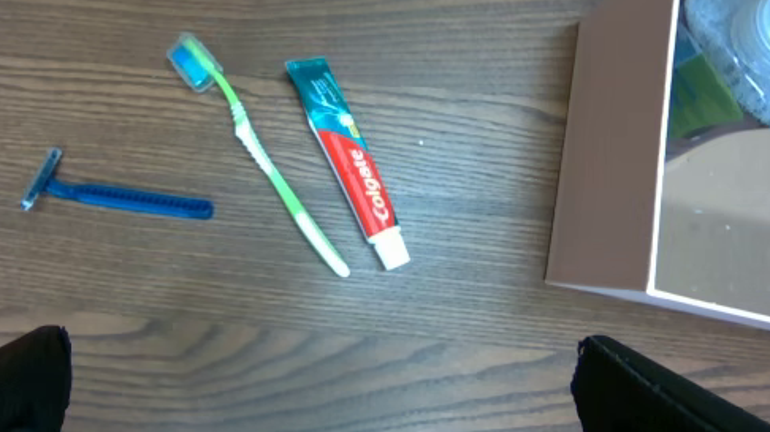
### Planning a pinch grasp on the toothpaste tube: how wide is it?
Around 1.0 inches

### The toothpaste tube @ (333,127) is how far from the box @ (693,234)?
Around 9.5 inches

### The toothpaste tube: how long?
Around 5.7 inches

